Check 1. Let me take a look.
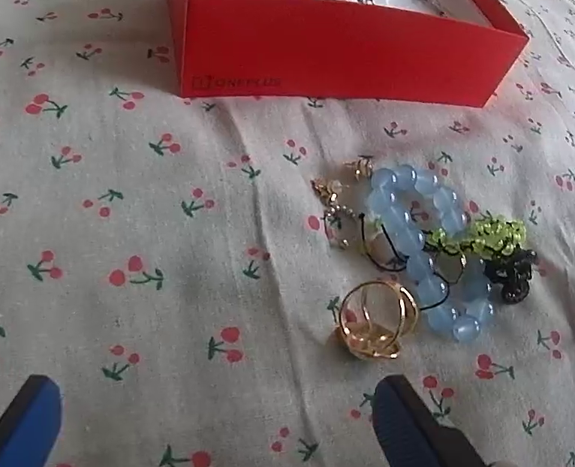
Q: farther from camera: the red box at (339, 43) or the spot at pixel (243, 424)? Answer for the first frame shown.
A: red box at (339, 43)
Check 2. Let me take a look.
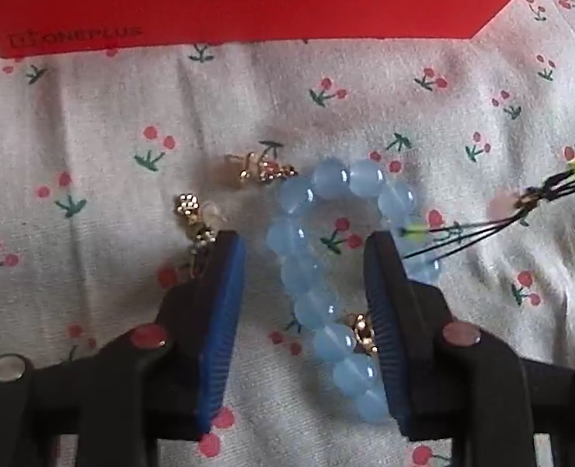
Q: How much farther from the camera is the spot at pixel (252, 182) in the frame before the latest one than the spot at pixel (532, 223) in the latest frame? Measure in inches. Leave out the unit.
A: 1.0
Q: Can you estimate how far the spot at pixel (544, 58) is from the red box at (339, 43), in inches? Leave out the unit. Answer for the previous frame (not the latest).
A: 8.5
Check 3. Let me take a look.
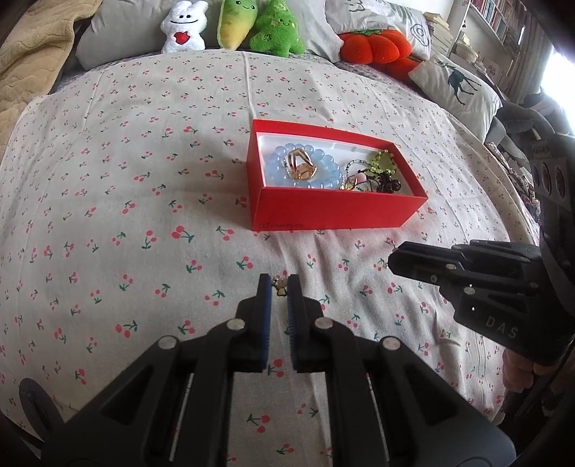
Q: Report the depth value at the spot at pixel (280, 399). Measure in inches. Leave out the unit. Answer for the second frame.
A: 4.8
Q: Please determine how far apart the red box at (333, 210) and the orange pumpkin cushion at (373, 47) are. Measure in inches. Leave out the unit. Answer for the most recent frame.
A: 31.2
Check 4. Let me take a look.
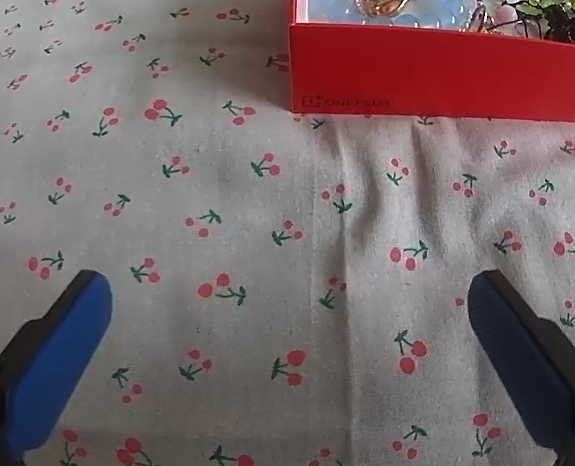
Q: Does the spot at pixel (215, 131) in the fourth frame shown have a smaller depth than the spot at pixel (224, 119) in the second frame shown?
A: No.
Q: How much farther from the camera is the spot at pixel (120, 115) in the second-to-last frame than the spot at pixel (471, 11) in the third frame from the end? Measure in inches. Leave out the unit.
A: 3.7
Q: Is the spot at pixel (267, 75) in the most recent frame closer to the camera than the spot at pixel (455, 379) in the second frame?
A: No.
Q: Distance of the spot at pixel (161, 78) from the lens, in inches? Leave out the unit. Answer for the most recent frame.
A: 7.6
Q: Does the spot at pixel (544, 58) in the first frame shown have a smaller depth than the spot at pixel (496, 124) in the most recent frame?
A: No.
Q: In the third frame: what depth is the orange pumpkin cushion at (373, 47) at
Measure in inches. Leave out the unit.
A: 21.5
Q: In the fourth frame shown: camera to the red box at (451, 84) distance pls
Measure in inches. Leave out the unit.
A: 6.6
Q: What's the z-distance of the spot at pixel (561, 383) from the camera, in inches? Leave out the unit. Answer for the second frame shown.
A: 2.7
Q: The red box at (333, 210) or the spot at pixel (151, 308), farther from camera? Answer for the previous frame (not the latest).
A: red box at (333, 210)
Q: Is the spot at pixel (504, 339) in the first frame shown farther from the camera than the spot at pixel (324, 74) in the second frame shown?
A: Yes.
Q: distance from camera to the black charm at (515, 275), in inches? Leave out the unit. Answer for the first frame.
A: 7.0
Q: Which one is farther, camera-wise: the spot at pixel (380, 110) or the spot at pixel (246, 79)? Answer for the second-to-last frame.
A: spot at pixel (380, 110)
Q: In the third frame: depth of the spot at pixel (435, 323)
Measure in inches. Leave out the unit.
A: 6.4
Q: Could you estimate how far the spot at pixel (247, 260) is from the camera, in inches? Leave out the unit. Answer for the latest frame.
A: 6.5
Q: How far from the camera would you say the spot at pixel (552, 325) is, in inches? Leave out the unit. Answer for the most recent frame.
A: 3.2
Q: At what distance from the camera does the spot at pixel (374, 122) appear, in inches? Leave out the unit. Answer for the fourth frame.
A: 7.4
